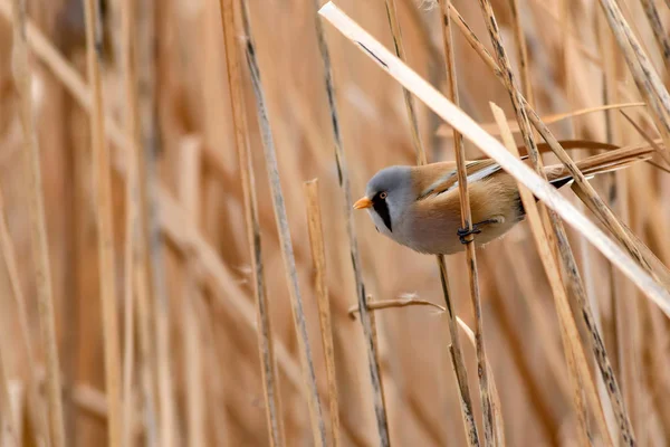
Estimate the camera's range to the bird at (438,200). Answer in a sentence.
The estimated depth of the bird at (438,200) from the camera is 56.6 cm.
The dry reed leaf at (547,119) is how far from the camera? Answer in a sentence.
Looking through the camera, the dry reed leaf at (547,119) is about 49.8 cm away.
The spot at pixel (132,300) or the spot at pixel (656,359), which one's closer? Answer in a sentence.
In this photo, of the spot at pixel (656,359) and the spot at pixel (132,300), the one closer to the camera is the spot at pixel (132,300).
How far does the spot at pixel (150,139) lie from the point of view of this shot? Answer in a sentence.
The spot at pixel (150,139) has a depth from the camera of 64.8 cm.
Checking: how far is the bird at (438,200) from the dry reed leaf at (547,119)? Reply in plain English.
Straight-line distance, the bird at (438,200) to the dry reed leaf at (547,119): 8.8 cm.
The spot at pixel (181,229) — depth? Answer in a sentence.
In camera coordinates, the spot at pixel (181,229) has a depth of 72.0 cm.
